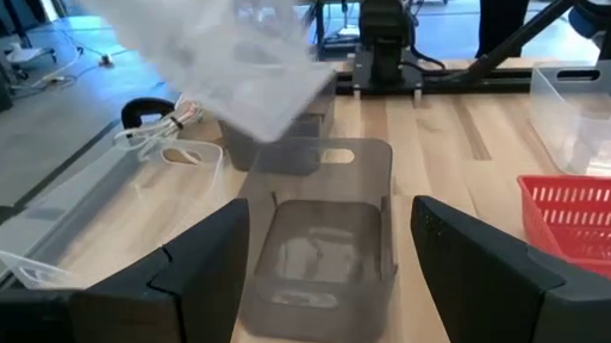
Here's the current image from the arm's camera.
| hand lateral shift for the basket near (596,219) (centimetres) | right by 28.8 |
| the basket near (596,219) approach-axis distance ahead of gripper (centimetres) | 23.6 |
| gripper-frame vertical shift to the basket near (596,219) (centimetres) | down by 14.1 |
